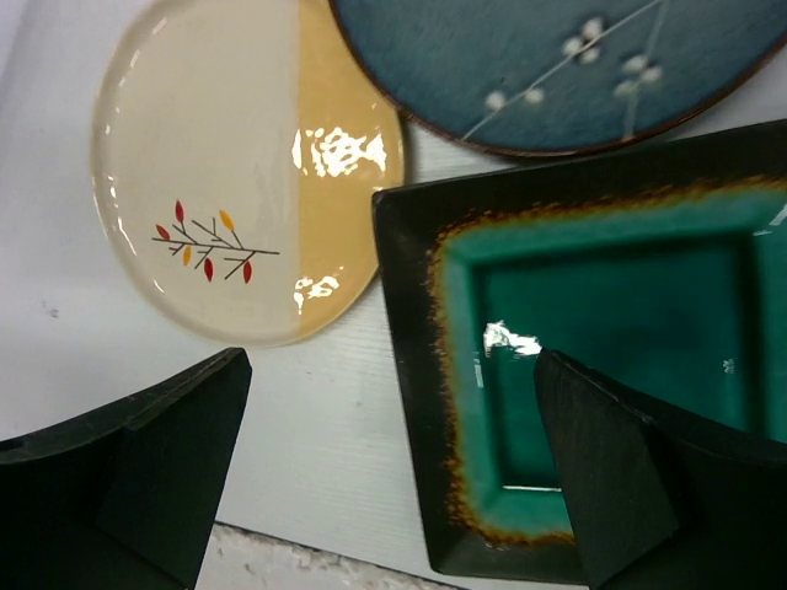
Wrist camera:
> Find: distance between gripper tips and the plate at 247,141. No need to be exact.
19 centimetres in a straight line.
